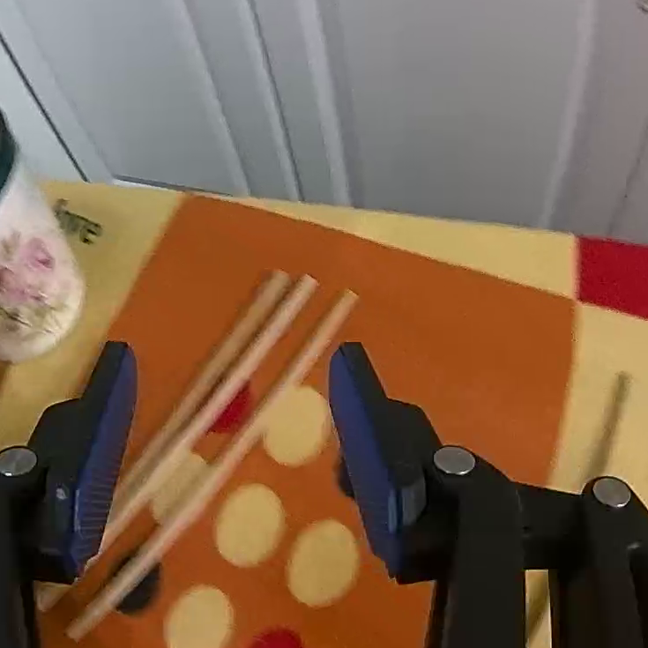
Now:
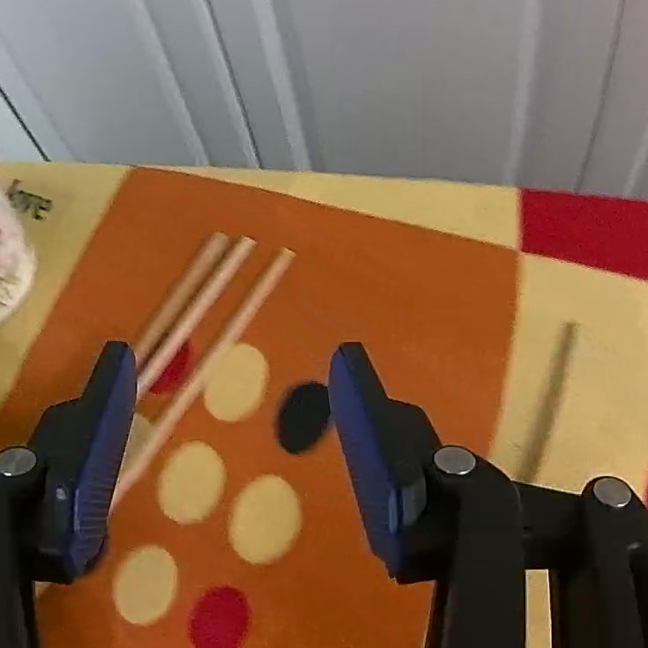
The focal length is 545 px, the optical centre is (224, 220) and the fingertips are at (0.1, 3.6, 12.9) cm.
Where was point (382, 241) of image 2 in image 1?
[442, 285]
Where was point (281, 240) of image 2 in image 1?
[343, 281]
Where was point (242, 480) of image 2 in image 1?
[300, 524]
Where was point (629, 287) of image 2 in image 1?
out of view
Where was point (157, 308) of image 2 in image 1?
[215, 345]
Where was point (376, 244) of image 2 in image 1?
[436, 288]
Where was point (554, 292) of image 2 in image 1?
[608, 343]
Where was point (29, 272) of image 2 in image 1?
[78, 299]
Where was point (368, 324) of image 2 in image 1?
[427, 369]
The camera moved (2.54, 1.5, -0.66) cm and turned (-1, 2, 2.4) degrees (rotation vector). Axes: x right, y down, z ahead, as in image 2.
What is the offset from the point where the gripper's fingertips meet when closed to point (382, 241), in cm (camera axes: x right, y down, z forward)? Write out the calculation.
In image 1: (442, 285)
Lens distortion: too large to triangulate
Depth by eye ~ 29.4 cm
Right of the camera ~ 8.8 cm
Down from the camera ~ 1.2 cm
From the fingertips = (right, down, depth) - fingertips = (8.8, 1.2, 29.4) - (0.1, 3.6, 12.9) = (8.7, -2.4, 16.5) cm
Would closing now pinch that exact spot? no
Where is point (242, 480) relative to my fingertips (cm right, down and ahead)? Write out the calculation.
In image 1: (300, 524)
Lens distortion: too large to triangulate
Depth by eye ~ 23.4 cm
Right of the camera ~ 0.8 cm
Down from the camera ~ 12.2 cm
From the fingertips = (right, down, depth) - fingertips = (0.8, 12.2, 23.4) - (0.1, 3.6, 12.9) = (0.7, 8.6, 10.5) cm
Would closing now pinch that exact spot? no
